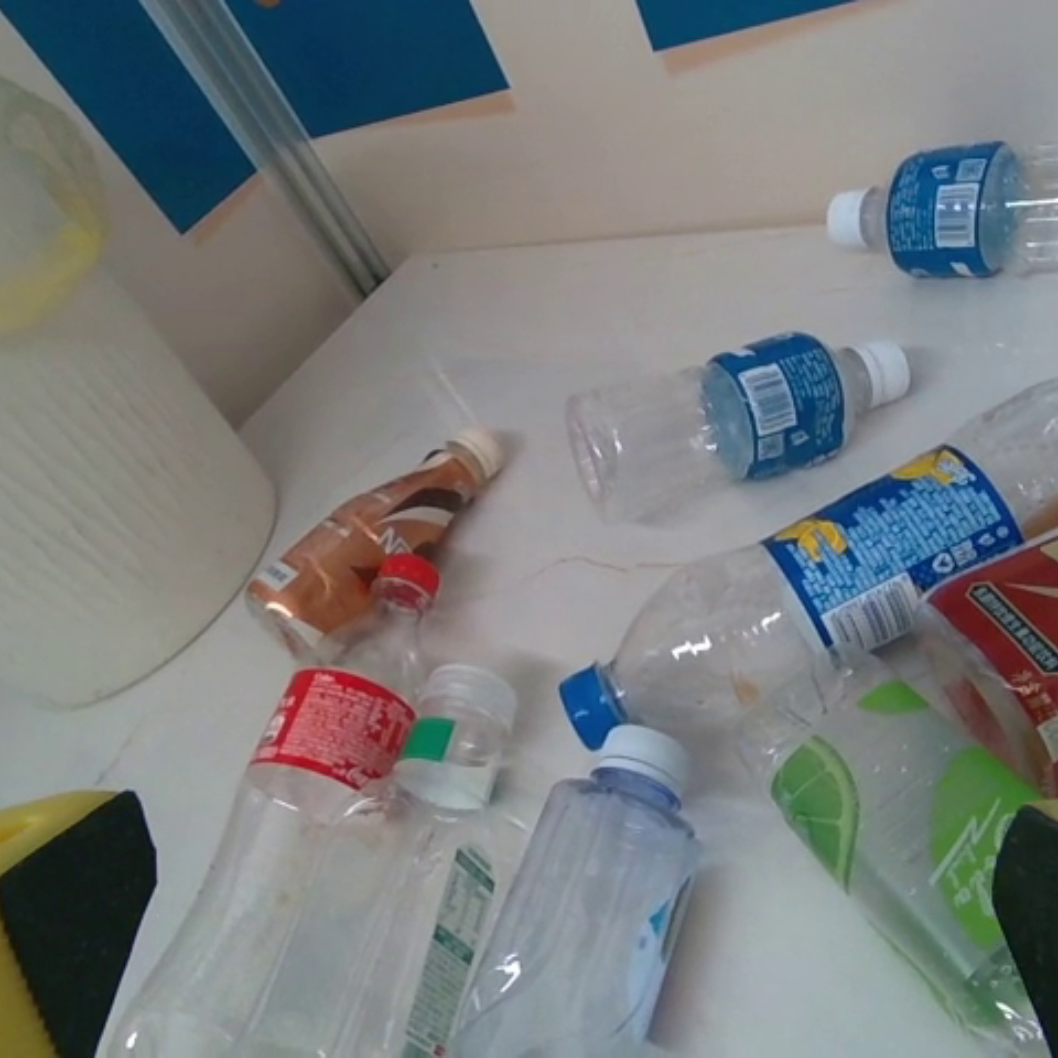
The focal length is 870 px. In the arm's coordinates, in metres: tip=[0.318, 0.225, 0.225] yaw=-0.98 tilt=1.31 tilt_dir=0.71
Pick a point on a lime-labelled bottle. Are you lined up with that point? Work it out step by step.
Lime-labelled bottle: pixel (884, 816)
Going straight down, the gripper lands: below the picture
Gap right in the picture ≈ 0.027 m
Gap up in the picture ≈ 0.073 m
Picture right, in the arm's axes = (cos(yaw), sin(yaw)) = (cos(-0.98), sin(-0.98)) = (0.557, -0.830)
Picture up, in the arm's axes = (-sin(yaw), cos(yaw)) = (0.830, 0.557)
Move = gap right · picture right + gap up · picture up = 0.027 · (0.557, -0.830) + 0.073 · (0.830, 0.557) = (0.076, 0.018) m
Goal = tip + move = (0.318, 0.225) + (0.076, 0.018) = (0.394, 0.243) m
Distance to move = √(0.076² + 0.018²) = 0.078 m
Lined up (within 0.02 m)? 0.078 ≥ 0.02, so no
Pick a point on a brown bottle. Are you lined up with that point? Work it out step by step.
Brown bottle: pixel (378, 530)
Going straight down, the gripper lands: below the picture
Gap right in the picture ≈ -0.177 m
Gap up in the picture ≈ 0.281 m
Picture right, in the arm's axes = (cos(yaw), sin(yaw)) = (cos(-0.98), sin(-0.98)) = (0.557, -0.830)
Picture up, in the arm's axes = (-sin(yaw), cos(yaw)) = (0.830, 0.557)
Move = gap right · picture right + gap up · picture up = -0.177 · (0.557, -0.830) + 0.281 · (0.830, 0.557) = (0.135, 0.303) m
Goal = tip + move = (0.318, 0.225) + (0.135, 0.303) = (0.453, 0.528) m
Distance to move = √(0.135² + 0.303²) = 0.332 m
Lined up (within 0.02 m)? 0.332 ≥ 0.02, so no
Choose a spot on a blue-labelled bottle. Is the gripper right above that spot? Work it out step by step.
Blue-labelled bottle: pixel (741, 408)
Going straight down, the gripper lands: below the picture
Gap right in the picture ≈ 0.017 m
Gap up in the picture ≈ 0.269 m
Picture right, in the arm's axes = (cos(yaw), sin(yaw)) = (cos(-0.98), sin(-0.98)) = (0.557, -0.830)
Picture up, in the arm's axes = (-sin(yaw), cos(yaw)) = (0.830, 0.557)
Move = gap right · picture right + gap up · picture up = 0.017 · (0.557, -0.830) + 0.269 · (0.830, 0.557) = (0.233, 0.136) m
Goal = tip + move = (0.318, 0.225) + (0.233, 0.136) = (0.551, 0.361) m
Distance to move = √(0.233² + 0.136²) = 0.270 m
Lined up (within 0.02 m)? 0.270 ≥ 0.02, so no
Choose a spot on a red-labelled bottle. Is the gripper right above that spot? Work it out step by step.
Red-labelled bottle: pixel (311, 739)
Going straight down, the gripper lands: below the picture
Gap right in the picture ≈ -0.180 m
Gap up in the picture ≈ 0.152 m
Picture right, in the arm's axes = (cos(yaw), sin(yaw)) = (cos(-0.98), sin(-0.98)) = (0.557, -0.830)
Picture up, in the arm's axes = (-sin(yaw), cos(yaw)) = (0.830, 0.557)
Move = gap right · picture right + gap up · picture up = -0.180 · (0.557, -0.830) + 0.152 · (0.830, 0.557) = (0.026, 0.234) m
Goal = tip + move = (0.318, 0.225) + (0.026, 0.234) = (0.344, 0.459) m
Distance to move = √(0.026² + 0.234²) = 0.235 m
Lined up (within 0.02 m)? 0.235 ≥ 0.02, so no
